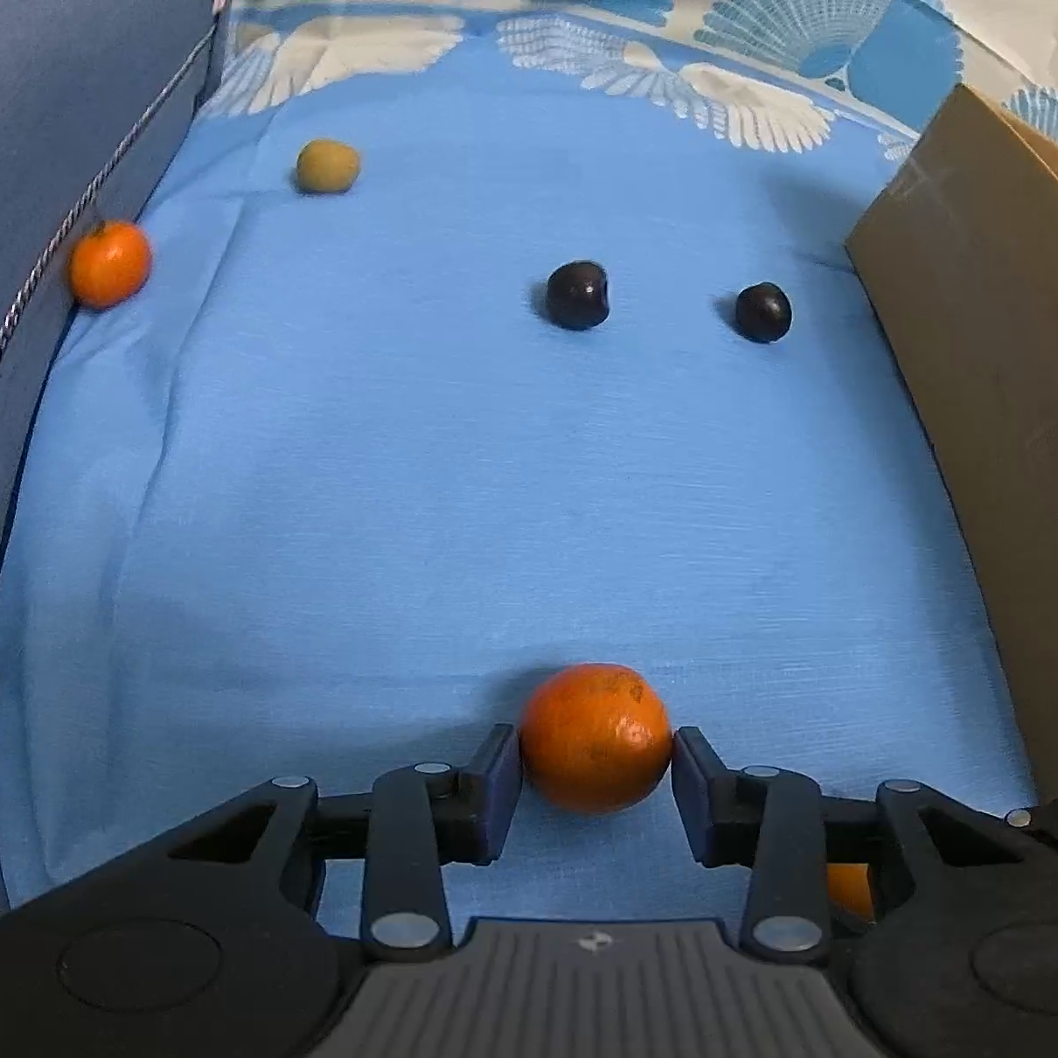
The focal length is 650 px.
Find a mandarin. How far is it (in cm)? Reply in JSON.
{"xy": [596, 732], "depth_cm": 14.2}
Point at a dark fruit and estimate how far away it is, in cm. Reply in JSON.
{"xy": [576, 289], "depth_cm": 23.4}
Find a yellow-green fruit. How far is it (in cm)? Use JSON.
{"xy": [329, 163], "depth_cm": 22.6}
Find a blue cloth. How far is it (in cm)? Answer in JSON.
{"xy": [329, 495], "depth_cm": 19.0}
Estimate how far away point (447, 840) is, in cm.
9.7
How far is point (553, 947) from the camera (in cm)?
5.9
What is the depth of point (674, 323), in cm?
26.6
